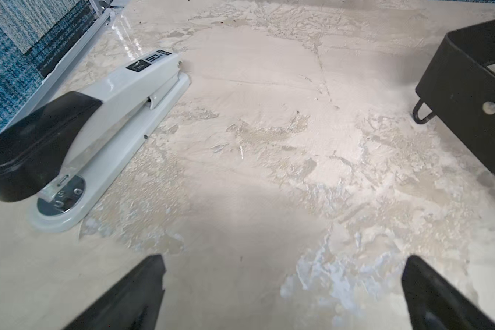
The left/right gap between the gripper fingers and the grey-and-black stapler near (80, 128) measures 129 mm left.
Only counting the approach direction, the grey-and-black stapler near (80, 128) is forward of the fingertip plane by 77 mm.
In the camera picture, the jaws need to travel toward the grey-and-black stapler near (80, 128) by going up.
